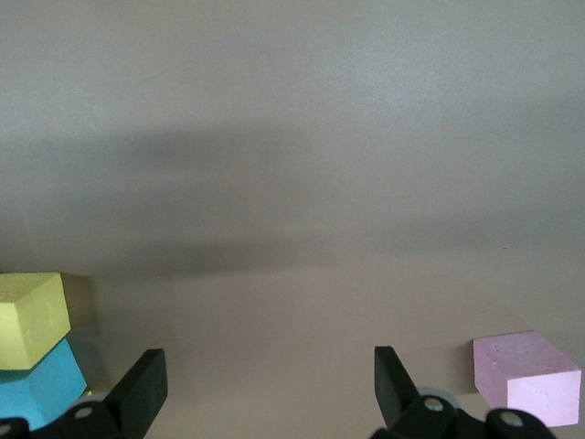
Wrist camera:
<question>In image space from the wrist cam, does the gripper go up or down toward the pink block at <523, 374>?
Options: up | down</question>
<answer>down</answer>
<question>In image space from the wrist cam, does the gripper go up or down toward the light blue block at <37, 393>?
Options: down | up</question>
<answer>down</answer>
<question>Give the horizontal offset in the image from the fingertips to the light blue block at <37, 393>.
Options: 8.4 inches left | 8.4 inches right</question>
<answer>8.4 inches left</answer>
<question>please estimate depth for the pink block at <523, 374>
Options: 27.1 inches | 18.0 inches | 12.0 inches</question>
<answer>12.0 inches</answer>
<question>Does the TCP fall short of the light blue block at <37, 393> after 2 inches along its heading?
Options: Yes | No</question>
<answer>Yes</answer>
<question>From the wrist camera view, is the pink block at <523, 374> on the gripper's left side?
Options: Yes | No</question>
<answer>No</answer>
